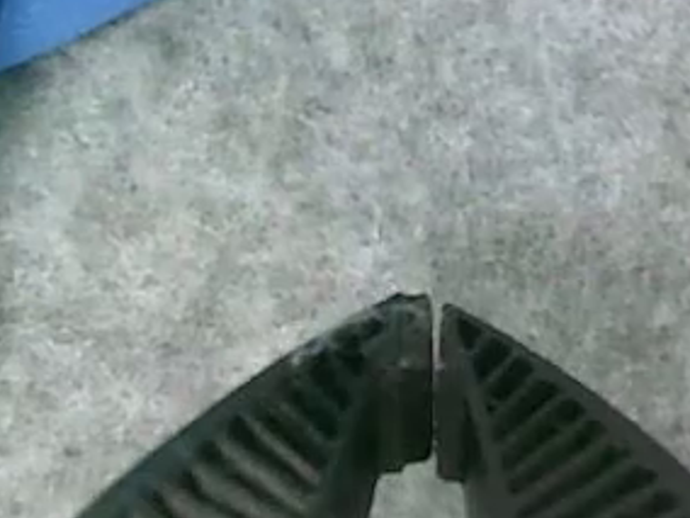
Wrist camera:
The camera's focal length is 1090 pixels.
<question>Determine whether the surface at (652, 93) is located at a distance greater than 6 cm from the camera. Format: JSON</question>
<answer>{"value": true}</answer>
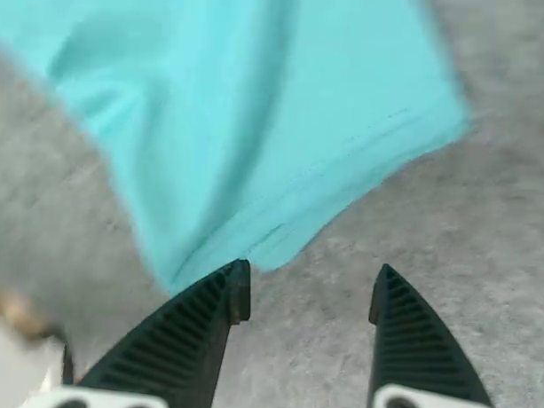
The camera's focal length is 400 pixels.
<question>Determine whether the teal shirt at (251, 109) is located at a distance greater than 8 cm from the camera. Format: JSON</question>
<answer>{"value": true}</answer>
